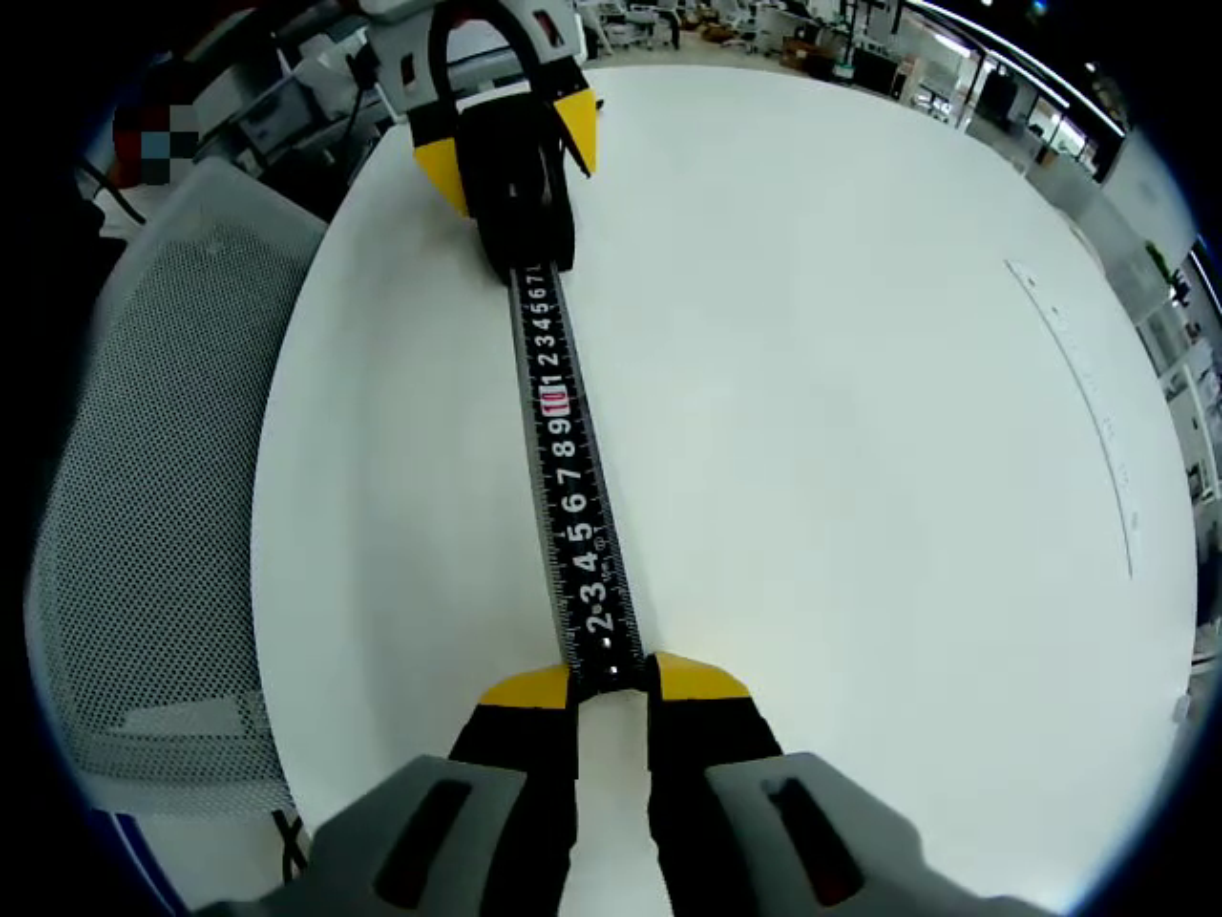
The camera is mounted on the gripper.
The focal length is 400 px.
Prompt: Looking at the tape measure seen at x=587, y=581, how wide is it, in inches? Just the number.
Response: 0.9

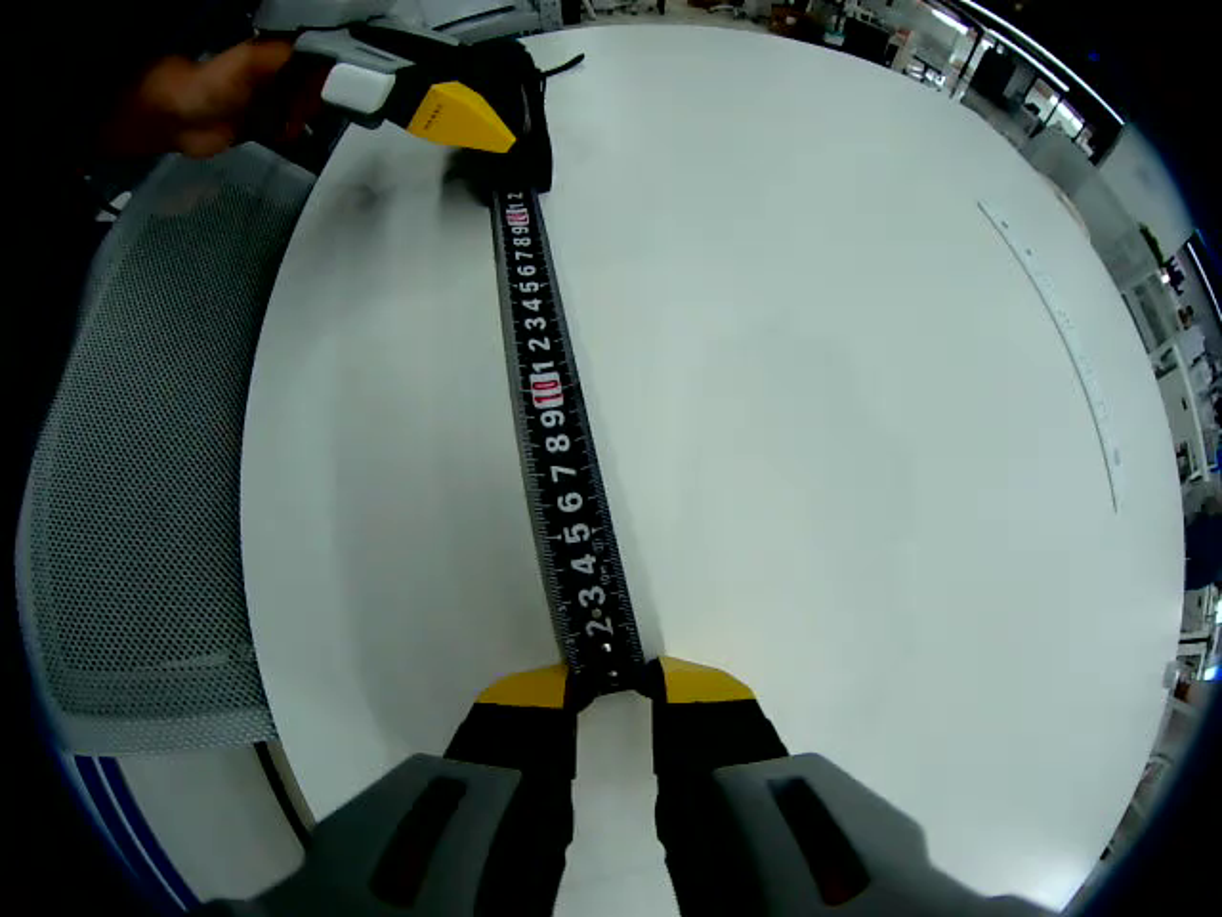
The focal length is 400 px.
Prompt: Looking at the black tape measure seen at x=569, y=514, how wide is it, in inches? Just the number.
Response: 0.9

